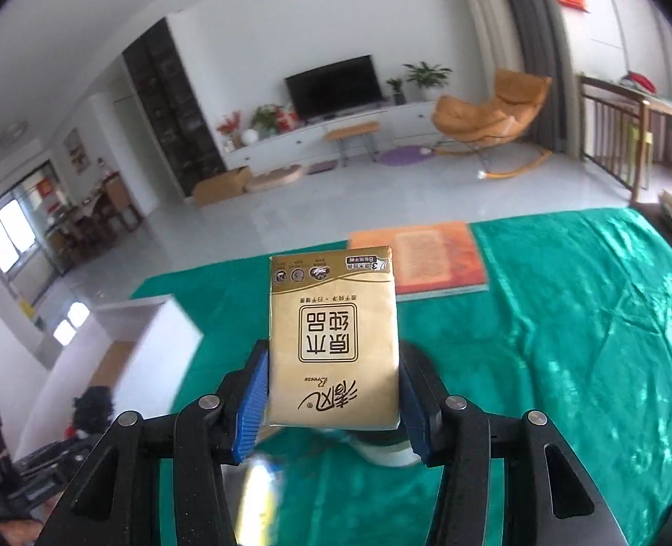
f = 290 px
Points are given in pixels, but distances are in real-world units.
d(point (x=181, y=152), point (x=339, y=108)):
1.94 meters
d(point (x=293, y=138), point (x=282, y=176)):
0.42 meters
d(point (x=410, y=97), point (x=403, y=171)):
0.91 meters
farther-by point (x=293, y=138) vs point (x=403, y=171):
0.53 meters
point (x=402, y=317) z-depth:
0.38 meters
point (x=181, y=152) range from camera:
2.87 meters
distance camera to point (x=339, y=108):
2.45 meters
range to point (x=282, y=176):
2.60 meters
